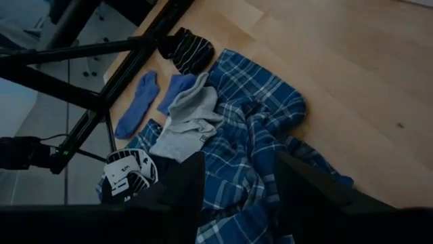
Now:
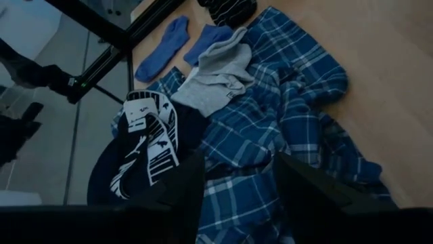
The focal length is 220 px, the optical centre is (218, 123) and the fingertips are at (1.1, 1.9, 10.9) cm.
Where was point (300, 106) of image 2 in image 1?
[265, 138]
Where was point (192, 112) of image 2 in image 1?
[170, 163]
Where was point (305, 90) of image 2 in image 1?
[269, 120]
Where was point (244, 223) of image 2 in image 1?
out of view
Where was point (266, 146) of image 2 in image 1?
[240, 183]
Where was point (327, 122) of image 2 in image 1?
[295, 145]
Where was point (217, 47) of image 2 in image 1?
[183, 96]
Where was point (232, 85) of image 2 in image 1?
[203, 129]
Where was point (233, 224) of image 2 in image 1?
out of view
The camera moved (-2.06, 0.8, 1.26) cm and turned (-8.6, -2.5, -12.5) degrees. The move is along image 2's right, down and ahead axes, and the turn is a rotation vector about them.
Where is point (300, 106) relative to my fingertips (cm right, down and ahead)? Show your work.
Same point in image 1: (265, 138)
Lens distortion: small
With the camera's turn undone = (265, 138) rotated by (8.6, 2.5, 12.5) degrees = (274, 116)
Shift in x = 274 - 300 = -26 px
Pixels from centre = 274 - 218 = 56 px
Depth = (focal length * move right - pixels from centre * move ahead) / shift = (220 * (-2.06) - 56 * 1.26) / (-26) = (-453.2 - 70.56) / (-26) = -523.76 / (-26) = 20.1 cm
Right of the camera = (x - centre x) * depth / focal length = (300 - 218) * 20.1 / 220 = 7.5 cm
Down from the camera = (y - centre y) * depth / focal length = (106 - 123) * 20.1 / 220 = -1.6 cm
From the fingertips = (right, down, depth) - fingertips = (7.5, -1.6, 20.1) - (1.1, 1.9, 10.9) = (6.4, -3.5, 9.2) cm
Between the fingers? no
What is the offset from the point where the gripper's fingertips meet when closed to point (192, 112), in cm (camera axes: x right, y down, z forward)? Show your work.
Same point in image 1: (170, 163)
Lens distortion: small
With the camera's turn undone = (170, 163) rotated by (8.6, 2.5, 12.5) degrees = (177, 120)
Shift in x = 177 - 192 = -15 px
Pixels from centre = 177 - 218 = -41 px
Depth = (focal length * move right - pixels from centre * move ahead) / shift = (220 * (-2.06) - (-41) * 1.26) / (-15) = (-453.2 - (-51.66)) / (-15) = -401.54 / (-15) = 26.8 cm
Right of the camera = (x - centre x) * depth / focal length = (192 - 218) * 26.8 / 220 = -3.2 cm
Down from the camera = (y - centre y) * depth / focal length = (112 - 123) * 26.8 / 220 = -1.3 cm
From the fingertips = (right, down, depth) - fingertips = (-3.2, -1.3, 26.8) - (1.1, 1.9, 10.9) = (-4.3, -3.2, 15.9) cm
Between the fingers? no
